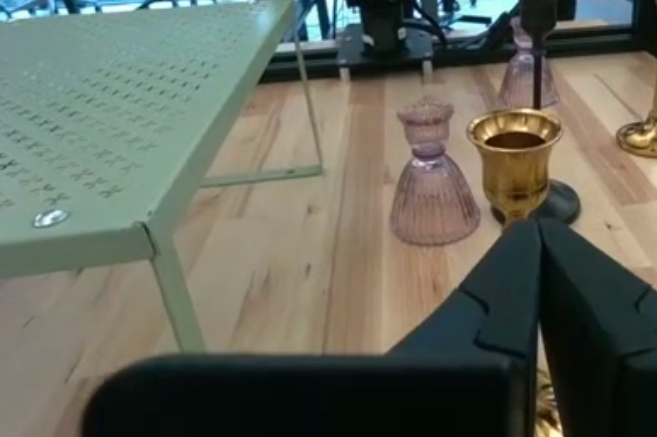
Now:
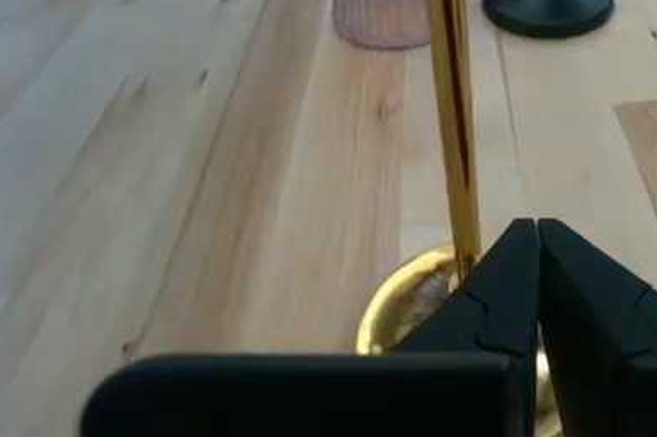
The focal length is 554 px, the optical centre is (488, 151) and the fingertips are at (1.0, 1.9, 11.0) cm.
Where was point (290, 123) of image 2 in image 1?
[376, 299]
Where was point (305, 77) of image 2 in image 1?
[379, 267]
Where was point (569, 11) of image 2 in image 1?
[551, 214]
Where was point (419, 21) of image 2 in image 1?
[454, 223]
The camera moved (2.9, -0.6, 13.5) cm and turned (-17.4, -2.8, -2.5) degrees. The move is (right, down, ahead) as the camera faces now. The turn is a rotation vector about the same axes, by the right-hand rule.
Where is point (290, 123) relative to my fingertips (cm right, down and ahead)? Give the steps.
Match in image 1: (376, 299)
Lens distortion: small
Corrected for the turn = (376, 299) rotated by (17.4, 2.8, 2.5) degrees = (405, 123)
Parallax in x = 405 - 290 = 115 px
Pixels from centre = 405 - 488 = -83 px
Depth = (focal length * move right - pixels from centre * move ahead) / parallax = (554 * 2.9 - (-83) * 13.5) / 115 = (1606.6 - (-1120.5)) / 115 = 2727.1 / 115 = 23.7 cm
Right of the camera = (x - centre x) * depth / focal length = (290 - 488) * 23.7 / 554 = -8.5 cm
Down from the camera = (y - centre y) * depth / focal length = (123 - 151) * 23.7 / 554 = -1.2 cm
Offset = (right, down, depth) - fingertips = (-8.5, -1.2, 23.7) - (1.0, 1.9, 11.0) = (-9.5, -3.1, 12.7) cm
Between the fingers? no
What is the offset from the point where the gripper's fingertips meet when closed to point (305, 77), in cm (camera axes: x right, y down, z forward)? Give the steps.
Match in image 1: (379, 267)
Lens distortion: small
Corrected for the turn = (379, 267) rotated by (17.4, 2.8, 2.5) degrees = (407, 93)
Parallax in x = 407 - 305 = 102 px
Pixels from centre = 407 - 488 = -81 px
Depth = (focal length * move right - pixels from centre * move ahead) / parallax = (554 * 2.9 - (-81) * 13.5) / 102 = (1606.6 - (-1093.5)) / 102 = 2700.1 / 102 = 26.5 cm
Right of the camera = (x - centre x) * depth / focal length = (305 - 488) * 26.5 / 554 = -8.8 cm
Down from the camera = (y - centre y) * depth / focal length = (77 - 151) * 26.5 / 554 = -3.5 cm
Offset = (right, down, depth) - fingertips = (-8.8, -3.5, 26.5) - (1.0, 1.9, 11.0) = (-9.8, -5.4, 15.5) cm
Between the fingers? no
